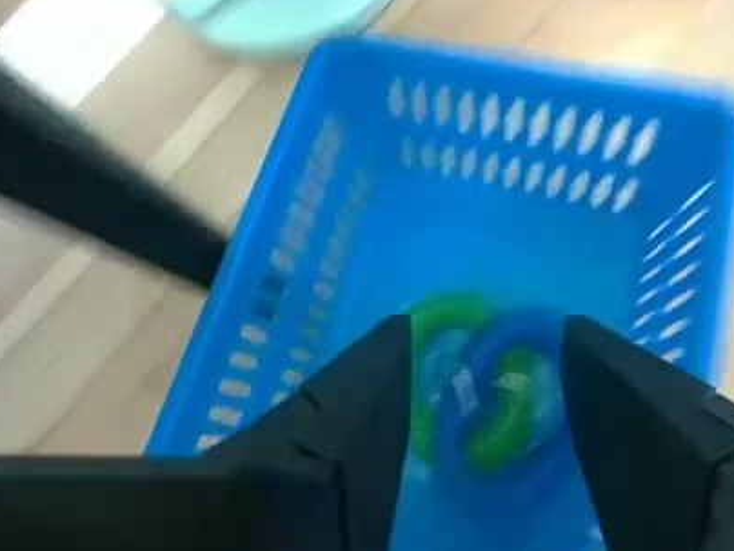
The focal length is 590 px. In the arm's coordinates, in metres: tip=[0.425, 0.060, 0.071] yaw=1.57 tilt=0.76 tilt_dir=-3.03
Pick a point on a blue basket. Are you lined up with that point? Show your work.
Blue basket: at (527, 182)
Spot straight below the gripper: (491, 391)
Error right in the picture: about 0.015 m
Error up in the picture: about 0.065 m
Picture right, in the arm's axes = (cos(yaw), sin(yaw)) = (cos(1.57), sin(1.57)) = (0.001, 1.000)
Picture up, in the arm's axes = (-sin(yaw), cos(yaw)) = (-1.000, 0.001)
Move = error right * picture right + error up * picture up = 0.015 * (0.001, 1.000) + 0.065 * (-1.000, 0.001) = (-0.065, 0.015) m
New position = tip + move = (0.425, 0.060) + (-0.065, 0.015) = (0.360, 0.075) m
Length of the move = sqrt((-0.065)^2 + 0.015^2) = 0.067 m
Lined up (within 0.02 m)? 0.067 >= 0.02, so no
